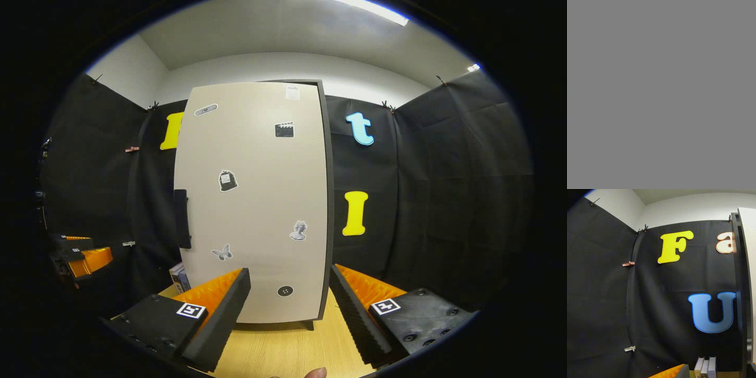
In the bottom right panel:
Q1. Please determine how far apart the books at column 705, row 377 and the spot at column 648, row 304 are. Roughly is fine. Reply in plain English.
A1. The real-world distance between the books at column 705, row 377 and the spot at column 648, row 304 is approximately 69 centimetres.

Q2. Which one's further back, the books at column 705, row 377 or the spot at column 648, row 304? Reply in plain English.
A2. Of the books at column 705, row 377 and the spot at column 648, row 304, the more remote from the camera is the spot at column 648, row 304.

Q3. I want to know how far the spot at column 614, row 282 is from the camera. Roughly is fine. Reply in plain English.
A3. The depth of the spot at column 614, row 282 is 92 centimetres.

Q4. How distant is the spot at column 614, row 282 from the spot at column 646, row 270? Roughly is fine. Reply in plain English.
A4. The real-world distance between the spot at column 646, row 270 and the spot at column 614, row 282 is approximately 28 centimetres.

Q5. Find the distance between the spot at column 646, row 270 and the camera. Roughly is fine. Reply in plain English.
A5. The spot at column 646, row 270 lies at roughly 103 centimetres from the camera.

